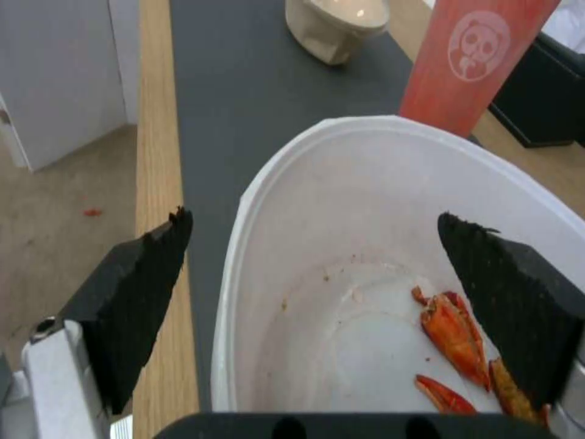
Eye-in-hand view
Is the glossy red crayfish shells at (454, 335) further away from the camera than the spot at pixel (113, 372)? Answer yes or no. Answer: Yes.
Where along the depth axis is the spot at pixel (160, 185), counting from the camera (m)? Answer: Approx. 0.26 m.
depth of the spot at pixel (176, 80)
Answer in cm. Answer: Approx. 36 cm.
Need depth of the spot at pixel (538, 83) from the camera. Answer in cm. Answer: Approx. 42 cm.
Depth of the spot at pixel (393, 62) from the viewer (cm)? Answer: Approx. 51 cm.
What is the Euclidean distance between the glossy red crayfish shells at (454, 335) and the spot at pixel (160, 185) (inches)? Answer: Approx. 10 in.
